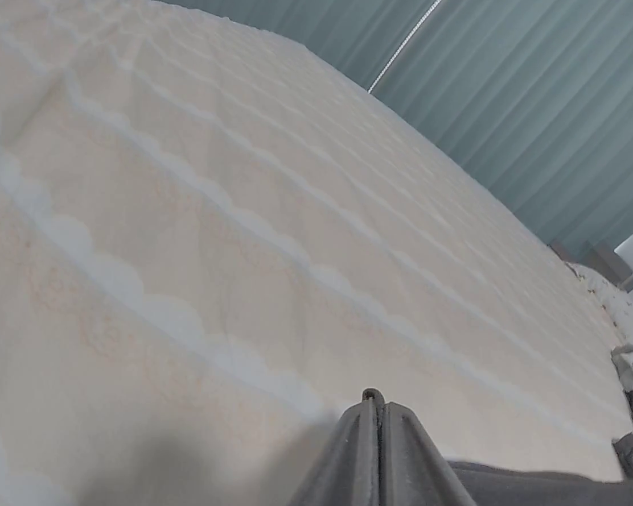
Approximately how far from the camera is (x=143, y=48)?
263mm

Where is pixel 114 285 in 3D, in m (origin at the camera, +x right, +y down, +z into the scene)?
(-0.080, 0.012, 0.108)

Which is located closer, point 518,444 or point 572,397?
point 518,444

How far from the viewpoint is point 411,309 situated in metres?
0.199

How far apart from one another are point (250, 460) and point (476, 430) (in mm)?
136

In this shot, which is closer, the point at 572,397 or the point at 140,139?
the point at 140,139

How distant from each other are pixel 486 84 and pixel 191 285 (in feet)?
4.980

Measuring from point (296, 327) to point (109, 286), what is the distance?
8.3cm

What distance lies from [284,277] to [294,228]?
44 millimetres

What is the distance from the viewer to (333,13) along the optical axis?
1.171 meters

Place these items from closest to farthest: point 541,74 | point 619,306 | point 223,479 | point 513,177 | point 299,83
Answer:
point 223,479 < point 299,83 < point 619,306 < point 541,74 < point 513,177

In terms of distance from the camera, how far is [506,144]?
3.982 feet

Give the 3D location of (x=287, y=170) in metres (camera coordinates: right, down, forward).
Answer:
(-0.025, -0.067, 0.240)

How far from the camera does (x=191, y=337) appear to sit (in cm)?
11.2

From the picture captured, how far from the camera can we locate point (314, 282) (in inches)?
6.64

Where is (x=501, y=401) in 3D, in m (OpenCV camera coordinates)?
(0.133, 0.112, 0.175)

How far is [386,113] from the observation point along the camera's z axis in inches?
32.16

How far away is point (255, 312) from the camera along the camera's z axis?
0.443ft

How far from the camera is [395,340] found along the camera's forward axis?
16.8 centimetres

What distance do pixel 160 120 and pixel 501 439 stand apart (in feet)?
1.050

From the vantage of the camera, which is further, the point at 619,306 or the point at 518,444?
the point at 619,306

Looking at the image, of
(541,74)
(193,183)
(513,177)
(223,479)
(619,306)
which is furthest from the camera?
(513,177)

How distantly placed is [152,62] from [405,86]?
129.6cm
